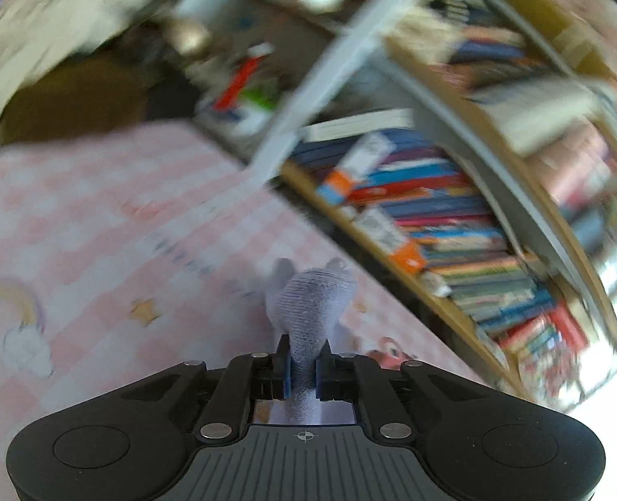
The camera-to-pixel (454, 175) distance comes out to 19 in.
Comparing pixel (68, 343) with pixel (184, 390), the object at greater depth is pixel (68, 343).
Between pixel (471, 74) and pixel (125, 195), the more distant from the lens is pixel (471, 74).
